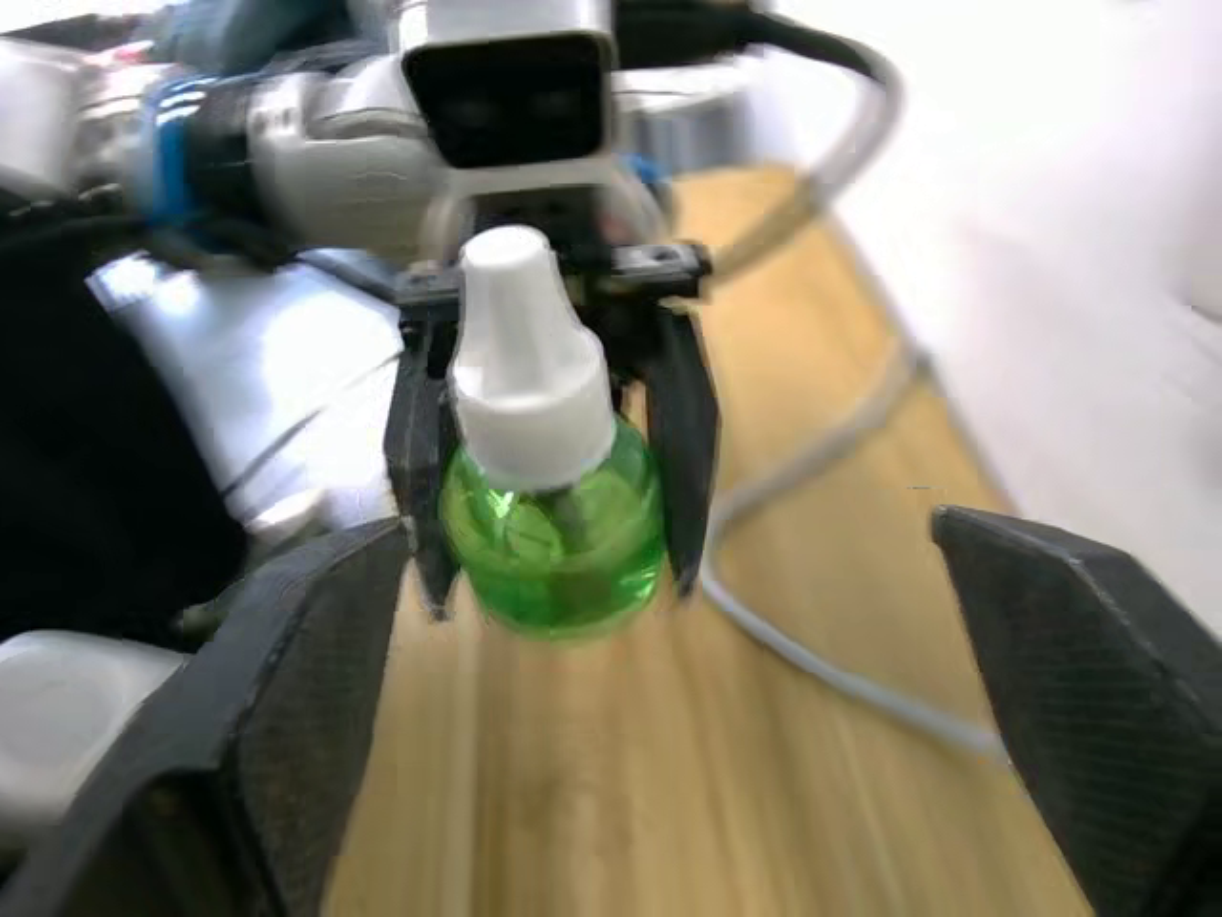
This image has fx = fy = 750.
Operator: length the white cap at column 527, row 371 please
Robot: Roughly 4.2 centimeters
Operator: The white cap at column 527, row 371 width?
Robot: Roughly 2.4 centimeters
